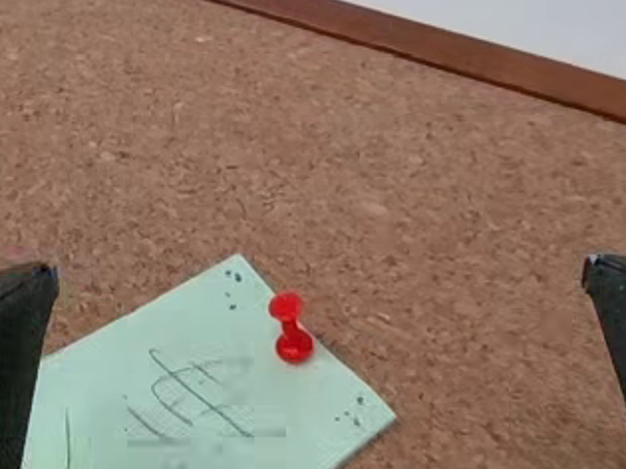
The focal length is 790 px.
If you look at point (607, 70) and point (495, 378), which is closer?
point (495, 378)

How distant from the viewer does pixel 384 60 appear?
0.227 m

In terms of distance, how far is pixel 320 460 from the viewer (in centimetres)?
13.8

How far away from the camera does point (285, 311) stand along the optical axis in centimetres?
14.6

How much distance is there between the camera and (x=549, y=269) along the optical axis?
0.173 m

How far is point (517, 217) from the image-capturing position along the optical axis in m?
0.184

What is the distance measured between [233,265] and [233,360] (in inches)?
0.95

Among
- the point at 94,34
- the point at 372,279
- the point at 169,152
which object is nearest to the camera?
the point at 372,279

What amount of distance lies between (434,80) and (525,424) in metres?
0.108

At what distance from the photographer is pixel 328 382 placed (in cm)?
14.8

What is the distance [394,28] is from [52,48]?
0.102m

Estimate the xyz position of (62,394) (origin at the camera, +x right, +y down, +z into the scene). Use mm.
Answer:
(-47, 30, 143)

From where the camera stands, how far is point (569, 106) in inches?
8.51

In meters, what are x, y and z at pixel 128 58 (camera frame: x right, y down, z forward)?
(-0.053, -0.051, 0.222)

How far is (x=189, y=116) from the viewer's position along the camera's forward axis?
204 millimetres

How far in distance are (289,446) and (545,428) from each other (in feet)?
0.152

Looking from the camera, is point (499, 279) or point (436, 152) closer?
point (499, 279)

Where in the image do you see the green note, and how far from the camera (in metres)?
(175, 440), 0.139 metres
